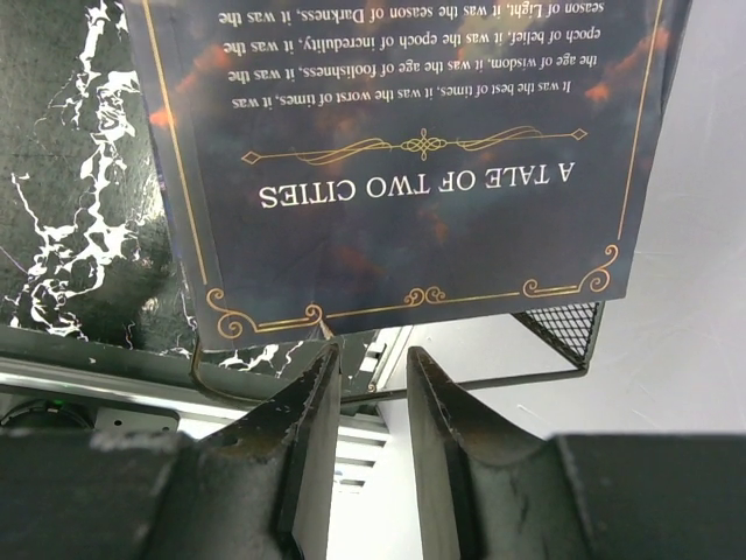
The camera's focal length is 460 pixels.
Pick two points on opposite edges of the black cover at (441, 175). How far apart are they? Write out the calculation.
Physical span ~ 14.4 cm
Endpoints: (163, 175), (648, 175)
Span in the image = 648 - 163 = 485 px
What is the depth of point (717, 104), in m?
0.265
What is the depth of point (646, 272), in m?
0.280
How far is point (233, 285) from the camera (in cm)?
13.5
